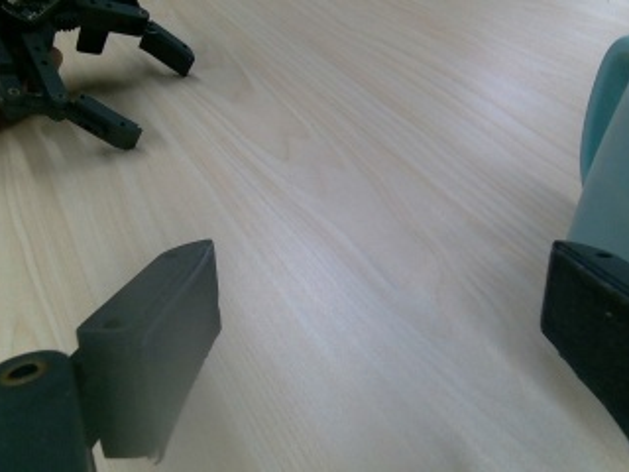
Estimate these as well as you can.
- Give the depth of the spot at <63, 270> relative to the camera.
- 9.5 in.
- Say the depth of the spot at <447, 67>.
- 12.1 in.
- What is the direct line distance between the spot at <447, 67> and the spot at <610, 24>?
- 5.4 in.
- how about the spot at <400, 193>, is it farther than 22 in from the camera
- No.
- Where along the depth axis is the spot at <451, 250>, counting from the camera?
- 8.3 in.
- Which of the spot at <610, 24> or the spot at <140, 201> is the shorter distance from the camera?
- The spot at <140, 201>.
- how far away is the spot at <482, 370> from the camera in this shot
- 6.8 in.
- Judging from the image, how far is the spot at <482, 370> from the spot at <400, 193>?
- 4.2 in.
